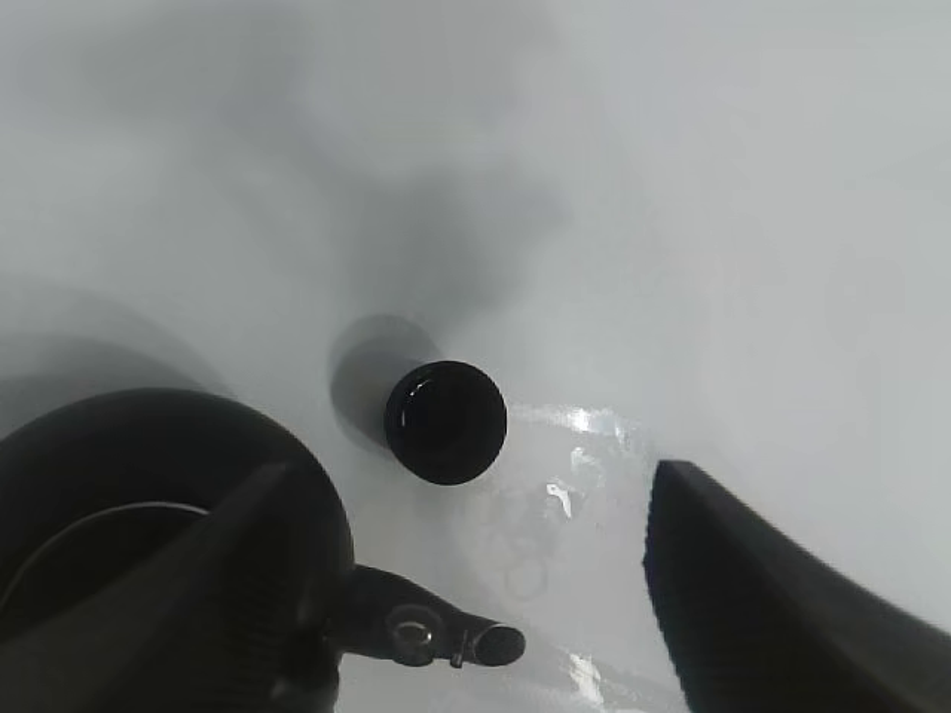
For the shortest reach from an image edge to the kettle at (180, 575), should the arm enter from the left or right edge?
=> Left
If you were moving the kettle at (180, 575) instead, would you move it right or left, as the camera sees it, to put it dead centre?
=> Right
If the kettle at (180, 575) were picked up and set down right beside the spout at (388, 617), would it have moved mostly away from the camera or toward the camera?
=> Away from the camera
